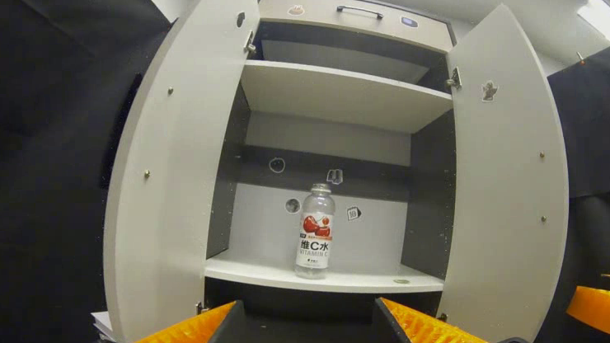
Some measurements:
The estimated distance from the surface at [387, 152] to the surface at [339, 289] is 18.4 inches.
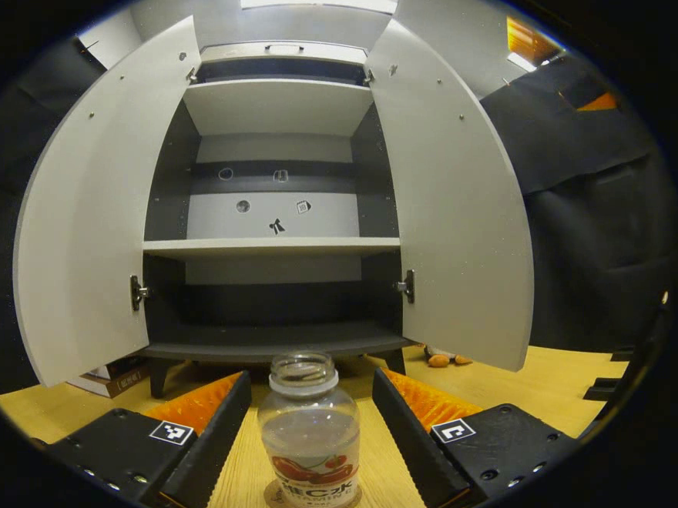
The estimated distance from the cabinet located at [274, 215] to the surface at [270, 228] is 1.7 inches.
